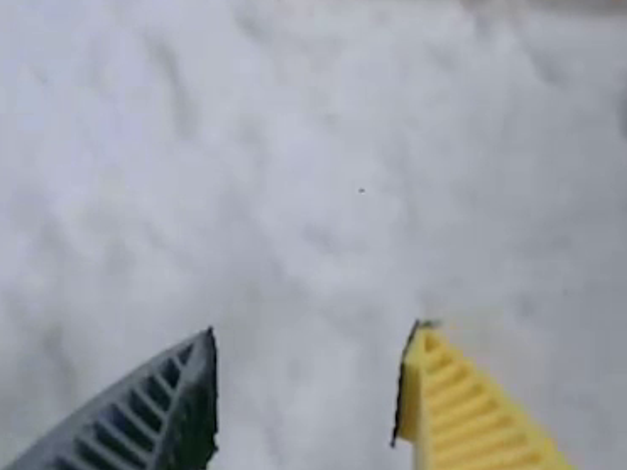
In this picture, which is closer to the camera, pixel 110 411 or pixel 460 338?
pixel 110 411

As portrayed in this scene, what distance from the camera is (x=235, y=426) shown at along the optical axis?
15.6 cm

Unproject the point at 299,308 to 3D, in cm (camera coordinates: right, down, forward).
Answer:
(-0.3, 1.5, 15.7)

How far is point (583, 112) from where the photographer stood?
0.531ft

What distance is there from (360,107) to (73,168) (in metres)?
0.061

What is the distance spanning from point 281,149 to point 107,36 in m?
0.044

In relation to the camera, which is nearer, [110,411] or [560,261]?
[110,411]

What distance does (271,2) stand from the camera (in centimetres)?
15.9

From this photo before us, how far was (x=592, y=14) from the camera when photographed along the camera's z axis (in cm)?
16.3

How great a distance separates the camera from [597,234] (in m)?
0.161

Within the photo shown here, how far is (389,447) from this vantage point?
0.516 ft

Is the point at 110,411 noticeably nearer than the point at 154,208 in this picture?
Yes

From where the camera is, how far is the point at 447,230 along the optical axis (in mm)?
159

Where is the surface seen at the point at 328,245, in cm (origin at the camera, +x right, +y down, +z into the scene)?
(0.3, 0.2, 15.8)

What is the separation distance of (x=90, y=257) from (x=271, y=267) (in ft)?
0.122

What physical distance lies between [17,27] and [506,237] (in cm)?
11.1

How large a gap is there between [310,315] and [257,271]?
0.014 m

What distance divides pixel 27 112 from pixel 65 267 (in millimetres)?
34

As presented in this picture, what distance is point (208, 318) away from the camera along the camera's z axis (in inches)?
6.14

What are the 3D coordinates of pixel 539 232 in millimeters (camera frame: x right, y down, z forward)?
(45, -1, 161)

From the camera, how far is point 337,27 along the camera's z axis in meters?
0.160
